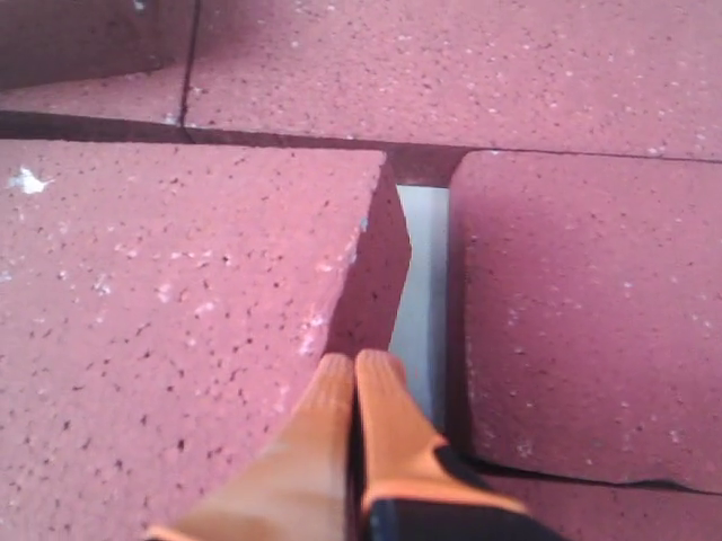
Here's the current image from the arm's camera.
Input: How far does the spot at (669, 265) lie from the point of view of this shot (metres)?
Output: 0.205 metres
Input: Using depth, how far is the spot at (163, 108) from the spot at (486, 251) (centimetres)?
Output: 13.8 centimetres
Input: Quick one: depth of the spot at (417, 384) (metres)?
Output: 0.245 metres
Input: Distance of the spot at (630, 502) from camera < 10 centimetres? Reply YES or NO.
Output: NO
